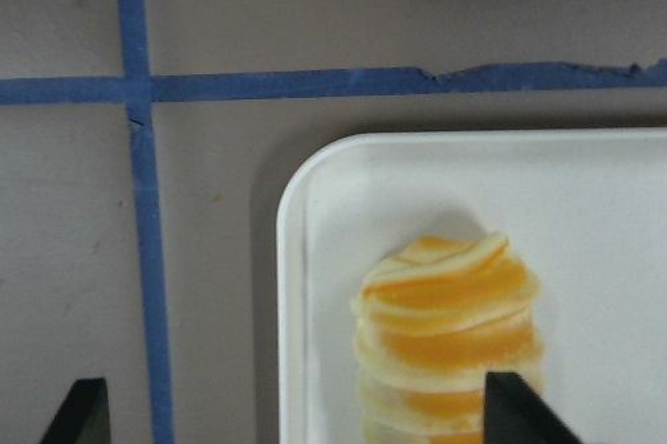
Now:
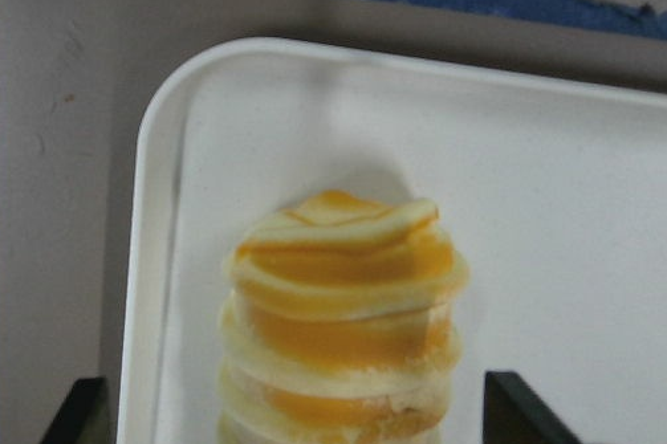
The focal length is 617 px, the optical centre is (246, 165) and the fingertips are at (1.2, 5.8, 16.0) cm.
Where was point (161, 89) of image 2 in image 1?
[290, 182]
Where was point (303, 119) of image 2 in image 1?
[392, 187]
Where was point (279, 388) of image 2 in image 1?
[413, 391]
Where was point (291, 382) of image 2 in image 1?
[422, 384]
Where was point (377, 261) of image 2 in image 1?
[471, 284]
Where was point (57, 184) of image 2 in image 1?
[213, 264]
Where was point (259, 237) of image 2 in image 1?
[379, 280]
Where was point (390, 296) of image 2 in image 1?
[485, 308]
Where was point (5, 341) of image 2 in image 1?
[180, 394]
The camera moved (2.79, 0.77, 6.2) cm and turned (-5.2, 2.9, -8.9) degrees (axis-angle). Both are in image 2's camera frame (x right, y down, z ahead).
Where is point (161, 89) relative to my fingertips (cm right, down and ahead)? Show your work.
In image 1: (290, 182)
Lens distortion: small
Without the rotation = (290, 182) rotated by (5.2, -2.9, 8.9) degrees = (260, 130)
Disparity in x = 260 - 161 = 99 px
Pixels from centre = 260 - 246 = 14 px
Depth = (focal length * move right - pixels from centre * move ahead) / disparity = (617 * 2.79 - 14 * 6.2) / 99 = (1721.43 - 86.8) / 99 = 1634.63 / 99 = 16.5 cm
Right of the camera = (x - centre x) * depth / focal length = (161 - 246) * 16.5 / 617 = -2.3 cm
Down from the camera = (y - centre y) * depth / focal length = (89 - 165) * 16.5 / 617 = -2.0 cm
Offset = (right, down, depth) - fingertips = (-2.3, -2.0, 16.5) - (1.2, 5.8, 16.0) = (-3.5, -7.8, 0.5) cm
Between the fingers? no
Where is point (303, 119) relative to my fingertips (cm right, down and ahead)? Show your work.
In image 1: (392, 187)
Lens distortion: small
Without the rotation = (392, 187) rotated by (5.2, -2.9, 8.9) degrees = (359, 151)
Disparity in x = 359 - 303 = 56 px
Pixels from centre = 359 - 246 = 113 px
Depth = (focal length * move right - pixels from centre * move ahead) / disparity = (617 * 2.79 - 113 * 6.2) / 56 = (1721.43 - 700.6) / 56 = 1020.83 / 56 = 18.2 cm
Right of the camera = (x - centre x) * depth / focal length = (303 - 246) * 18.2 / 617 = 1.7 cm
Down from the camera = (y - centre y) * depth / focal length = (119 - 165) * 18.2 / 617 = -1.4 cm
Offset = (right, down, depth) - fingertips = (1.7, -1.4, 18.2) - (1.2, 5.8, 16.0) = (0.5, -7.2, 2.2) cm
Between the fingers? no
